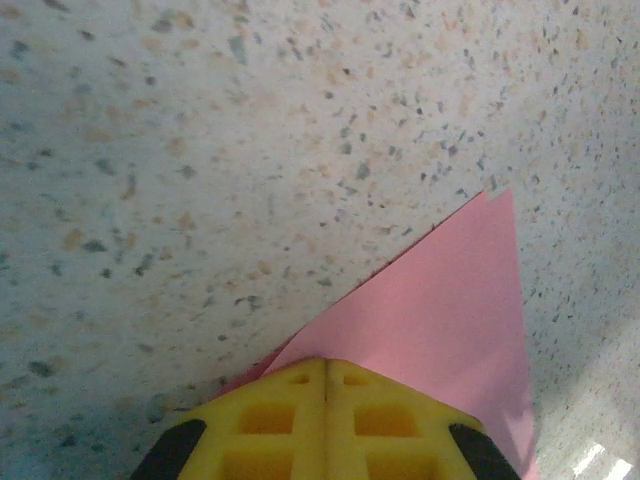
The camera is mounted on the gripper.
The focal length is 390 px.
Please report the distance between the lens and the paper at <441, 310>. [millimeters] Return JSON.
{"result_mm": 112}
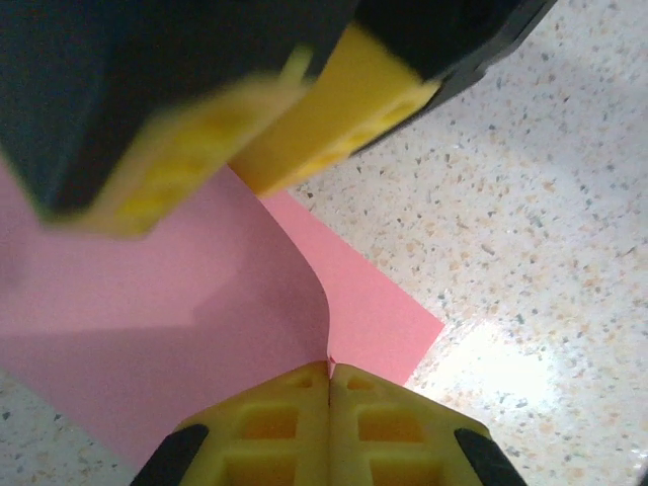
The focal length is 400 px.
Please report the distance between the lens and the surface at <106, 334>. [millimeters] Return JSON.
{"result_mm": 126}
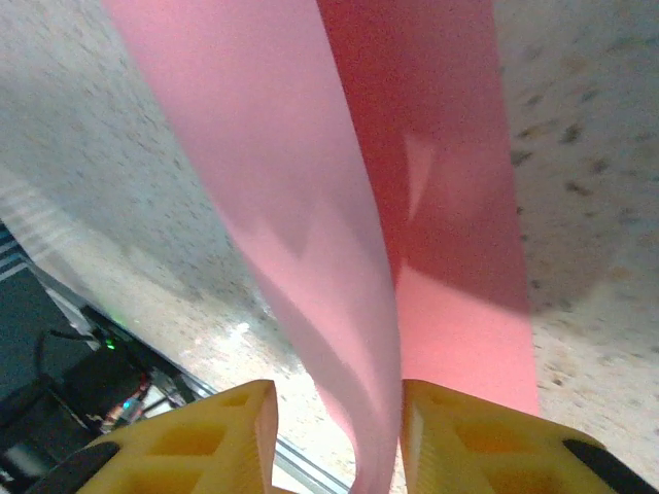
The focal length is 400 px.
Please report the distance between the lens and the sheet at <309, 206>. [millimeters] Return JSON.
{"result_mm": 118}
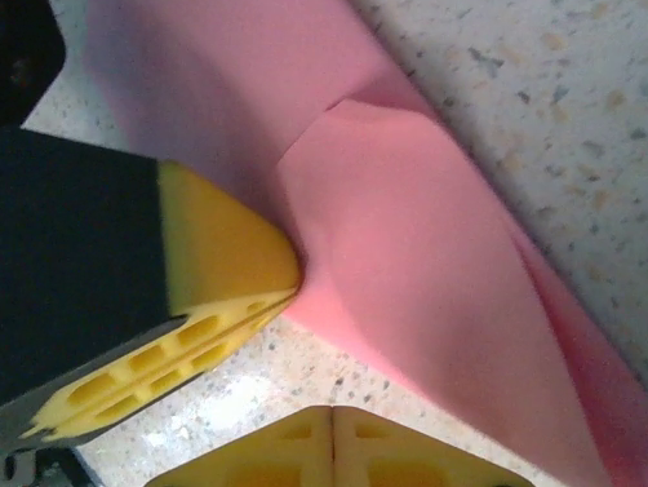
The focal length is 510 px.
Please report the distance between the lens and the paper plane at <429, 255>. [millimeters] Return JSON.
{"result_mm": 100}
